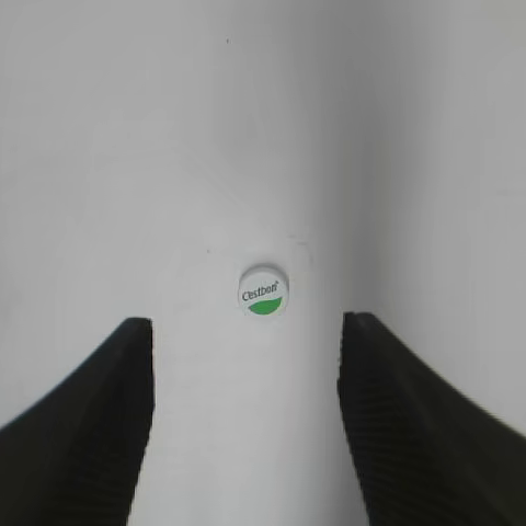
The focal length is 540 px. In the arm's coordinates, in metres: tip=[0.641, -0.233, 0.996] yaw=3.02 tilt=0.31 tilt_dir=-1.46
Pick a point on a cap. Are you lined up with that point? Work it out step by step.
Cap: pixel (262, 288)
Going straight down, the gripper lands at: (266, 242)
Error right in the image ≈ -0.003 m
Error up in the image ≈ -0.029 m
Image right, in the arm's axes = (cos(yaw), sin(yaw)) = (cos(3.02), sin(3.02)) = (-0.993, 0.121)
Image up, in the arm's axes = (-sin(yaw), cos(yaw)) = (-0.121, -0.993)
Move = error right · image right + error up · image up = -0.003 · (-0.993, 0.121) + (-0.029) · (-0.121, -0.993) = (0.006, 0.028) m
New position = tip + move = (0.641, -0.233) + (0.006, 0.028) = (0.647, -0.205) m
Length of the move = √(0.006² + 0.028²) = 0.029 m
Lined up (within 0.02 m)? 0.029 ≥ 0.02, so no
